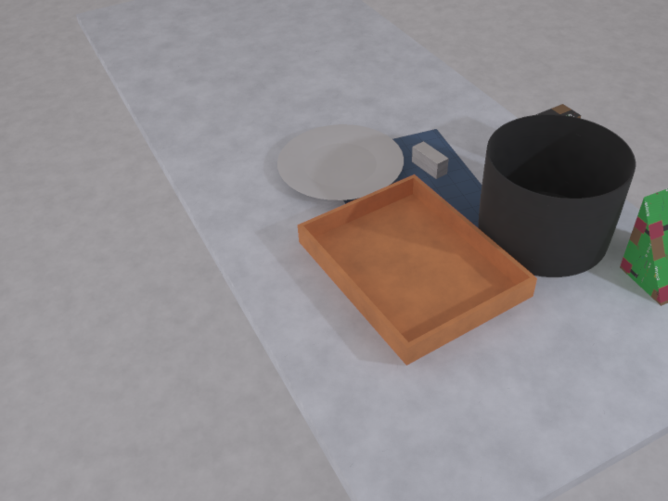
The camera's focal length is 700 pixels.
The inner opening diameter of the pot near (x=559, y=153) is 0.220 m.
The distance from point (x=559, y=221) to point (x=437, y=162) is 0.320 m.
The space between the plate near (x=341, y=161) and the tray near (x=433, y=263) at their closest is 0.022 m.
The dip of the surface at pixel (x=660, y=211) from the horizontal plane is 58°.
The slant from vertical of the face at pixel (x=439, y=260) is 90°.
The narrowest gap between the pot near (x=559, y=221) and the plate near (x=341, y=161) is 0.172 m.
